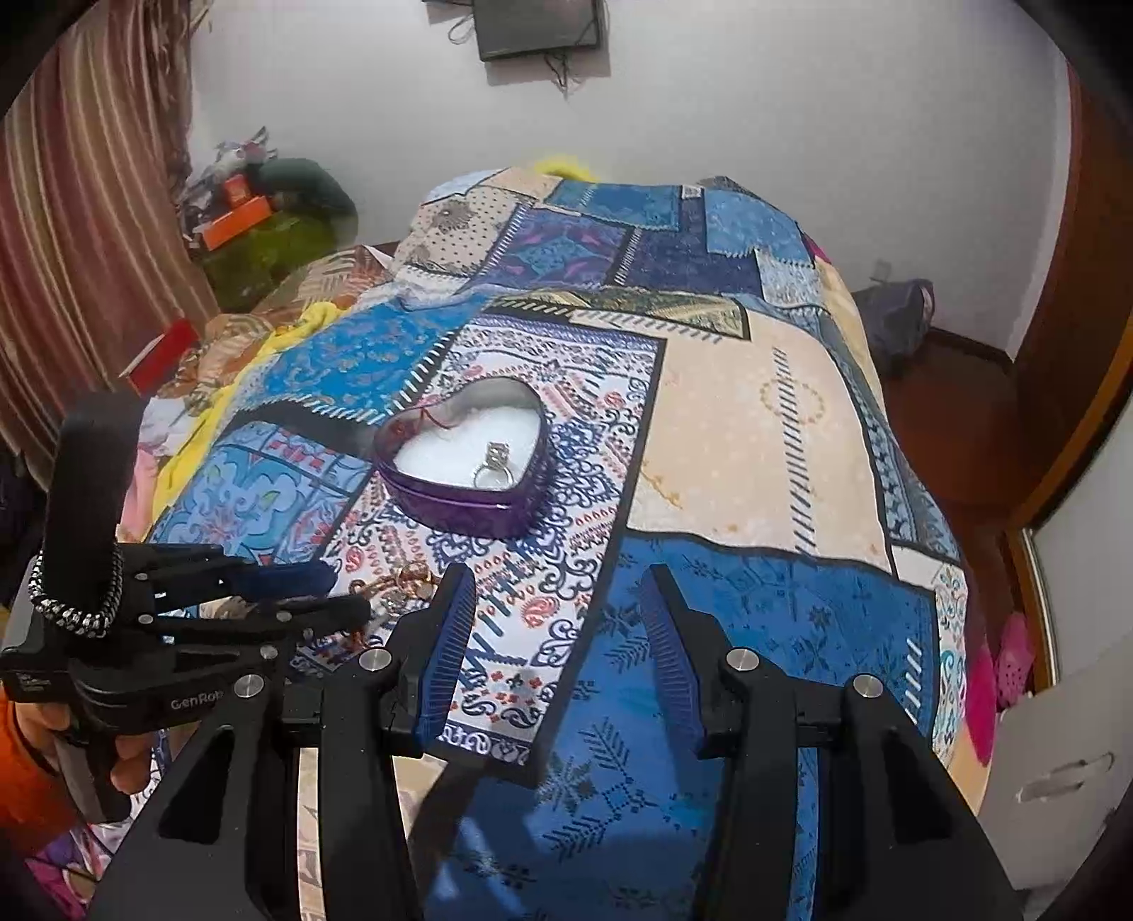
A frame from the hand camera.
width of the heart-shaped purple box: 9.2 centimetres
farther from camera (the heart-shaped purple box vs the bedspread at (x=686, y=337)): The bedspread
measured distance the bedspread at (x=686, y=337) to the heart-shaped purple box at (x=478, y=513): 24.7 centimetres
